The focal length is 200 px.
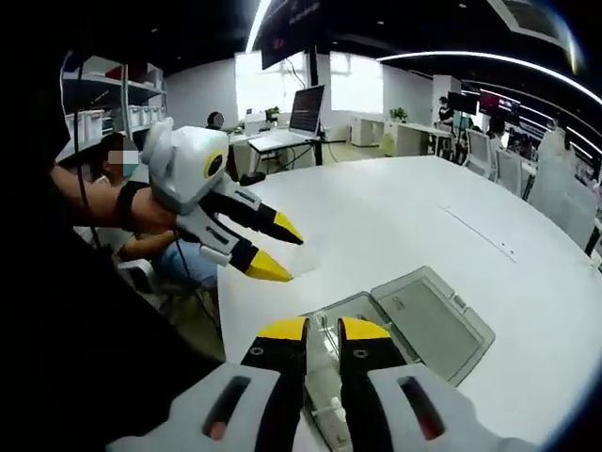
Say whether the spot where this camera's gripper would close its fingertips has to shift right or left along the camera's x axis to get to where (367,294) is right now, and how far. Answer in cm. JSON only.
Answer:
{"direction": "right", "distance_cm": 5.2}

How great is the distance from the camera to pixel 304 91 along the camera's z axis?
0.83 meters

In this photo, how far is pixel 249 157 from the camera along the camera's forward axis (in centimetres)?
218.8

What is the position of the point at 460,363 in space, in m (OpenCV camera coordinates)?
(0.168, 0.154, 0.146)

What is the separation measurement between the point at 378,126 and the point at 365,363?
16.776ft

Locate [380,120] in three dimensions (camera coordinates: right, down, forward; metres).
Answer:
(1.522, -2.595, 4.011)

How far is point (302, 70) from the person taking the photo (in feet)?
11.68

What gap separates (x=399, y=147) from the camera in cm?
363.2

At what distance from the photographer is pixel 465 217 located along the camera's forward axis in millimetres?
445

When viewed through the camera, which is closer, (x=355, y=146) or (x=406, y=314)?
(x=406, y=314)

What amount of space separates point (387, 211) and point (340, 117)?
16.349ft

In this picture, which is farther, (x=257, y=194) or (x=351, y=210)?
(x=257, y=194)

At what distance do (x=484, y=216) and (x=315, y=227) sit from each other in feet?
1.70

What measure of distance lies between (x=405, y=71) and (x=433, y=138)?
278.5cm

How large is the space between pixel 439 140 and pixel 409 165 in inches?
144.60

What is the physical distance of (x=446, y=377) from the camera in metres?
0.14

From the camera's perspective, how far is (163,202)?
0.15 m

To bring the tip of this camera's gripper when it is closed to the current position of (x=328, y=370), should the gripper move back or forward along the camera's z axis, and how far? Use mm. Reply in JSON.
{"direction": "forward", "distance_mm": 61}

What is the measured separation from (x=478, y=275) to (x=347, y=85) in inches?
214.56

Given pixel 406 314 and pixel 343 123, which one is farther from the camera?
pixel 343 123

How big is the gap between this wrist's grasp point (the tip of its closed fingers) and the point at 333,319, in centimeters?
11.9

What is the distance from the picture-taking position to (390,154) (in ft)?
12.54

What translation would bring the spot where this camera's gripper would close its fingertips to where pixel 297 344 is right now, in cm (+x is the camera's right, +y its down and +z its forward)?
(-2.0, -0.2, -4.5)

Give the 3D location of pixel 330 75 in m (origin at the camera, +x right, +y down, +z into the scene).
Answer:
(0.371, -3.877, 3.897)

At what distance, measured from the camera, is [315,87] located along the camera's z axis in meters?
0.73

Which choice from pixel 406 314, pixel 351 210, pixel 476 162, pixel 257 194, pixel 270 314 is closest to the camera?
pixel 406 314

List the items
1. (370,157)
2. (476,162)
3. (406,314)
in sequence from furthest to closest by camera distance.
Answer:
(370,157) → (476,162) → (406,314)
